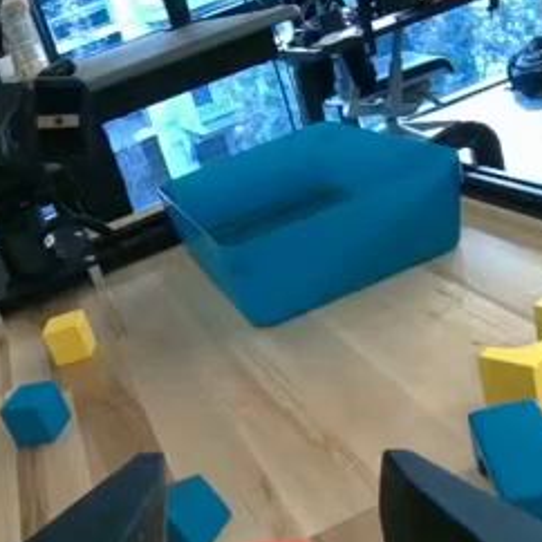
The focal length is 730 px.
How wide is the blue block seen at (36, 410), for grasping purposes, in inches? 1.5
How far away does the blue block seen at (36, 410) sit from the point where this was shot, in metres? 0.459
